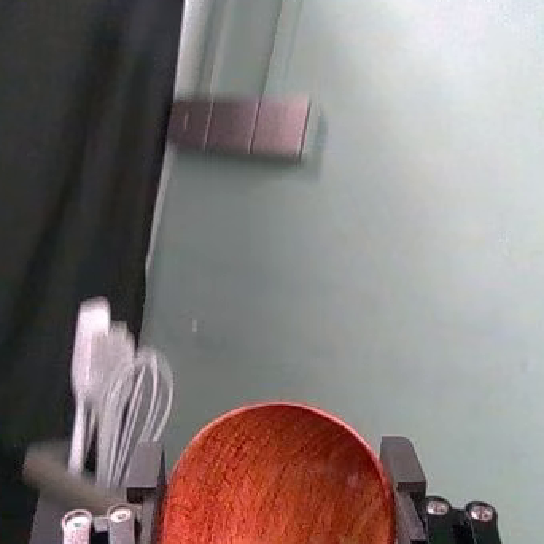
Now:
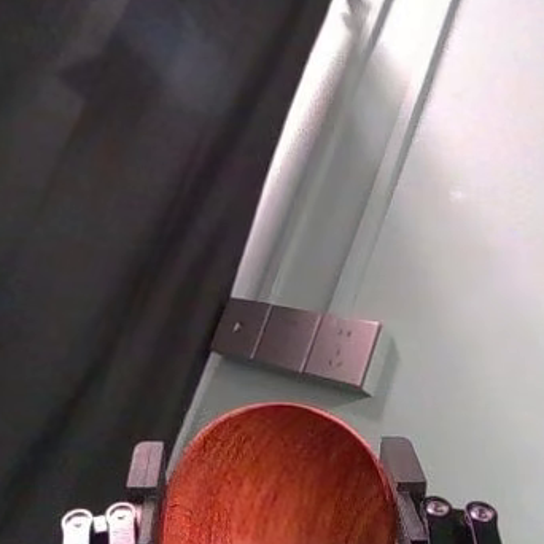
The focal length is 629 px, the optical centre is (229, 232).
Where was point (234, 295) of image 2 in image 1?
[178, 89]
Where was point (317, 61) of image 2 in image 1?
out of view
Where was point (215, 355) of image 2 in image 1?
[171, 144]
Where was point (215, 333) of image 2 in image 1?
[168, 126]
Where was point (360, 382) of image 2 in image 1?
[298, 153]
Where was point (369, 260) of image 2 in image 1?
[294, 41]
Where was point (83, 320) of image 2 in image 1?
[52, 136]
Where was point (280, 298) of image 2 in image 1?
[220, 87]
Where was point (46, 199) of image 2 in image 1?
out of view
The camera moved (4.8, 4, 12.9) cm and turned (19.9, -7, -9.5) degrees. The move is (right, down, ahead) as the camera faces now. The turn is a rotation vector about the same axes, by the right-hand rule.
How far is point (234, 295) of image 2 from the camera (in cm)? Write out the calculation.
In image 1: (178, 89)
Lens distortion: small
With the camera's turn undone = (178, 89) rotated by (-19.9, 7, 9.5) degrees = (261, 310)
Disparity in x = 261 - 234 = 27 px
Pixels from centre = 261 - 229 = 32 px
Depth = (focal length · move right - pixels from centre · move ahead) / disparity = (629 · 4.8 - 32 · 12.9) / 27 = (3019.2 - 412.8) / 27 = 2606.4 / 27 = 96.5 cm
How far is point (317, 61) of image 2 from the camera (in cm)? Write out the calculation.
In image 1: out of view, so can't triangulate
Depth by eye ≈ 109.4 cm
